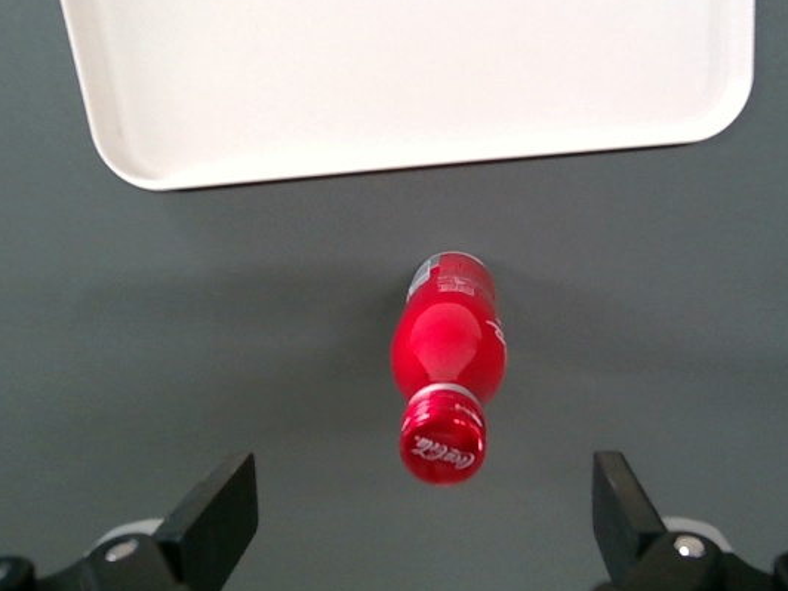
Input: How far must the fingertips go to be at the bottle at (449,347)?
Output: 7.3 cm
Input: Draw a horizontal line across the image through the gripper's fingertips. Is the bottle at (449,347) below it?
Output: no
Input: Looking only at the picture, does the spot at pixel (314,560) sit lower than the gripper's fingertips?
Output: yes
